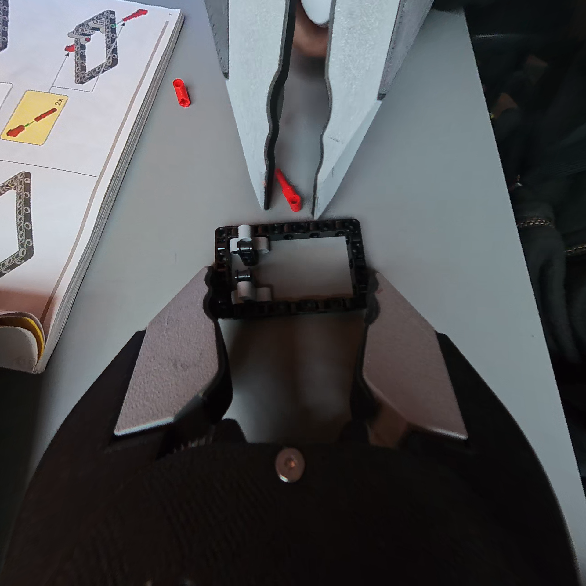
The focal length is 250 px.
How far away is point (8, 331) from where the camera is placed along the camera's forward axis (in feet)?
0.402

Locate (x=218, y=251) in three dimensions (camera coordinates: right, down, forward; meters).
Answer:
(-0.044, -0.025, 0.147)

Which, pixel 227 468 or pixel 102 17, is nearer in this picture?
pixel 227 468

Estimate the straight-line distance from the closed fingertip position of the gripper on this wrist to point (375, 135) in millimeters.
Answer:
115

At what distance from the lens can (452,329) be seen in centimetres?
14.5

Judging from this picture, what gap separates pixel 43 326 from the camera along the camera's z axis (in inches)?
5.26

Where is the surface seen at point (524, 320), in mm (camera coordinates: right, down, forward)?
(138, 16, 147)

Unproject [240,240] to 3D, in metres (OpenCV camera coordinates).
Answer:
(-0.028, -0.029, 0.134)

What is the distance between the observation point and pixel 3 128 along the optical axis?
163 millimetres

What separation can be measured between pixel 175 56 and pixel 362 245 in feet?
0.663

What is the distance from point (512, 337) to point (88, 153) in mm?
288

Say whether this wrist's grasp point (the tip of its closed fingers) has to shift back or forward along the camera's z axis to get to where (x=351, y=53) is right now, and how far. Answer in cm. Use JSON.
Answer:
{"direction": "back", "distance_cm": 4.8}

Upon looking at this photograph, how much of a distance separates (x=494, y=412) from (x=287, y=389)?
0.308 ft

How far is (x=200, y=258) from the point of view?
0.497ft

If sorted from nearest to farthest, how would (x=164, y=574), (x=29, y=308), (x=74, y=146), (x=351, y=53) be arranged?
(x=164, y=574), (x=351, y=53), (x=29, y=308), (x=74, y=146)

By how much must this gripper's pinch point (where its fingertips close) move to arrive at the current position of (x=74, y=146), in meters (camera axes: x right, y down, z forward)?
(-0.143, -0.081, 0.009)

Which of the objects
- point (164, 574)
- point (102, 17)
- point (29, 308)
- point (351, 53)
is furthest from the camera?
point (102, 17)

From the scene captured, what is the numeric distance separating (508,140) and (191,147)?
27.4cm

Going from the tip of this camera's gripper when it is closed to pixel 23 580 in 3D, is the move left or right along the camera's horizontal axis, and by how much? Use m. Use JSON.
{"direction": "left", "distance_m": 0.043}

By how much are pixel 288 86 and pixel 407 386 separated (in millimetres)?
214

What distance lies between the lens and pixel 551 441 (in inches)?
5.22

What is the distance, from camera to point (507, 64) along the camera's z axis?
274 millimetres

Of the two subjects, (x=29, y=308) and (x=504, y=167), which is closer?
(x=29, y=308)

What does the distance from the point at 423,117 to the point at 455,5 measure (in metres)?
0.115

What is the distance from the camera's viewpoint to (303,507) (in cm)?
4.4

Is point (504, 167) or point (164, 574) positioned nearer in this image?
point (164, 574)

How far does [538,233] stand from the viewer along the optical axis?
159mm
